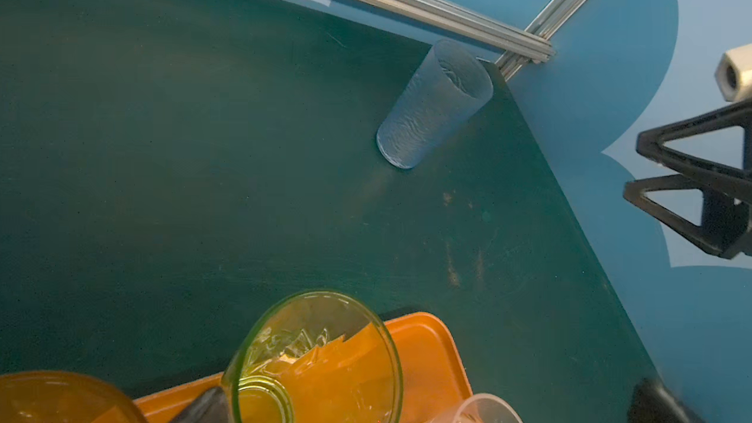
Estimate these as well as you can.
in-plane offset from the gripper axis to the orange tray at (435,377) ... 0.9 centimetres right, 24.3 centimetres down
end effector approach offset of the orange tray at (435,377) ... 19.5 centimetres
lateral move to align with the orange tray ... 0.9 centimetres right
